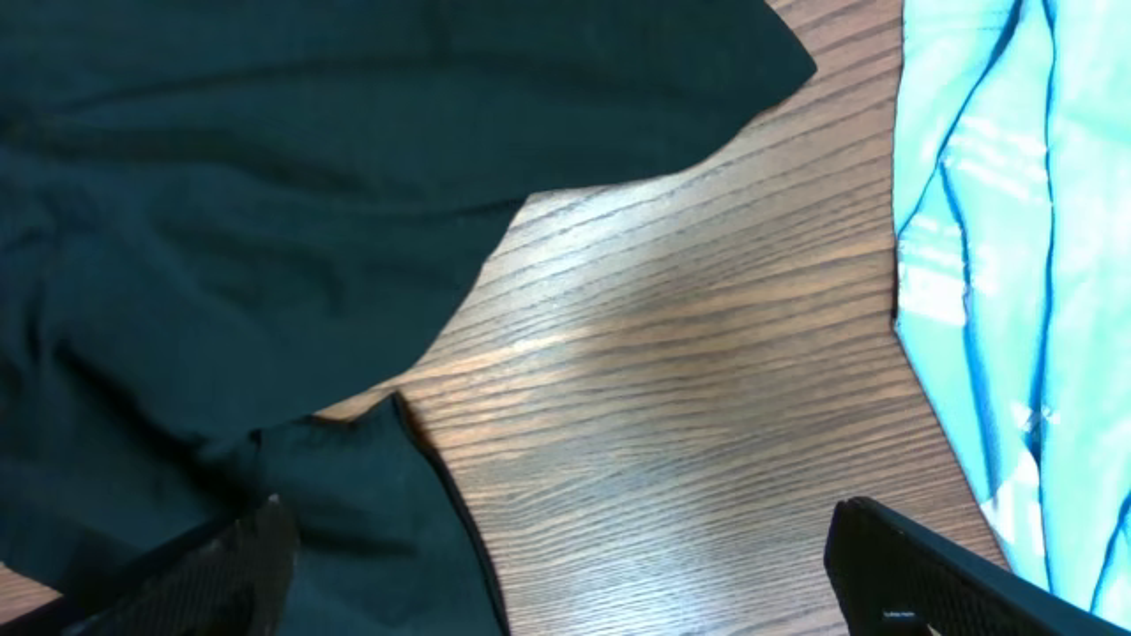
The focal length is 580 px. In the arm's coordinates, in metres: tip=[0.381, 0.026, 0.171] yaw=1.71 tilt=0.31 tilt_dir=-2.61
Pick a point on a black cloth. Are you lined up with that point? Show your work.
Black cloth: at (276, 158)
Where the gripper would land: (608, 338)
Error right in the picture ~ -0.167 m
Error up in the picture ~ 0.085 m
Picture right, in the arm's axes = (cos(yaw), sin(yaw)) = (cos(1.71), sin(1.71)) = (-0.139, 0.990)
Picture up, in the arm's axes = (-sin(yaw), cos(yaw)) = (-0.990, -0.139)
Move = error right * picture right + error up * picture up = -0.167 * (-0.139, 0.990) + 0.085 * (-0.990, -0.139) = (-0.061, -0.177) m
Target = tip + move = (0.381, 0.026) + (-0.061, -0.177) = (0.320, -0.151) m
Distance to move = sqrt((-0.061)**2 + (-0.177)**2) = 0.187 m
Lined up (within 0.02 m)? 0.187 >= 0.02, so no
